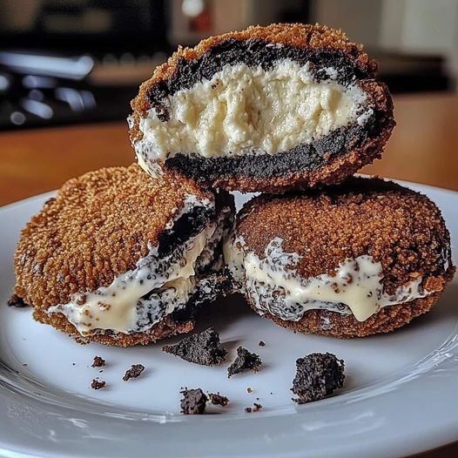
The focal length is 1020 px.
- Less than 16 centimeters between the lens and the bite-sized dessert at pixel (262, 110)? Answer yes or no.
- no
